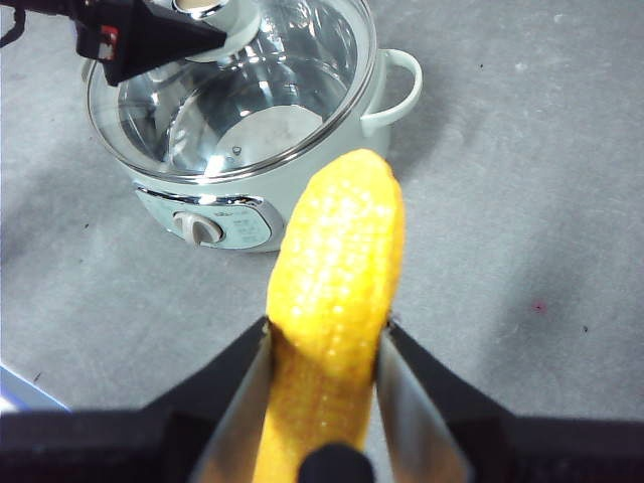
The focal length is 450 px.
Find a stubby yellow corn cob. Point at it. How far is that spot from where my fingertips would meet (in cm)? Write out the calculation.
Where the fingertips would meet: pixel (329, 327), depth ≈ 13.4 cm
Stubby yellow corn cob: pixel (334, 279), depth ≈ 11.3 cm
Ahead = object depth − fingertip depth = 11.3 − 13.4 = -2.1 cm
Right of the fingertips ≈ 0.1 cm
Down from the fingertips ≈ -1.6 cm
Distance = √(ahead² + right² + down²) = √((-2.1)² + 0.1² + (-1.6)²) = 2.6 cm
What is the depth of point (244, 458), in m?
0.10
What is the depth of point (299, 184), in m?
0.34
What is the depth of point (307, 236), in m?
0.12
